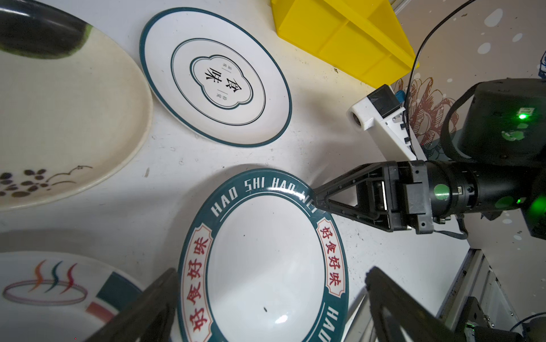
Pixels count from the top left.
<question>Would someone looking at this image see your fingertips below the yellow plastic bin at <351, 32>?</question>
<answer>Yes.</answer>
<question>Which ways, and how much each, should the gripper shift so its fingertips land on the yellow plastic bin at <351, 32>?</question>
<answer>15.2 centimetres to the right, 13.6 centimetres up and 35.4 centimetres forward from the fingertips.</answer>
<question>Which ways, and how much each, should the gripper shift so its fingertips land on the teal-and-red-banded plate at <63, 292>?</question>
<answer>11.8 centimetres to the left, 2.1 centimetres down and 0.7 centimetres forward from the fingertips.</answer>
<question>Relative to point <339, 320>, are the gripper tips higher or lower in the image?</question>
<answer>In the image, the gripper tips appear higher than point <339, 320>.</answer>
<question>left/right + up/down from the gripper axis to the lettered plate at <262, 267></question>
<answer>To center the lettered plate at <262, 267> on the tool axis, the gripper moves 0.7 centimetres to the left and 7.6 centimetres down.</answer>
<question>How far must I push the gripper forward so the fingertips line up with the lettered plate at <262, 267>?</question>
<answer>6.3 centimetres or so.</answer>
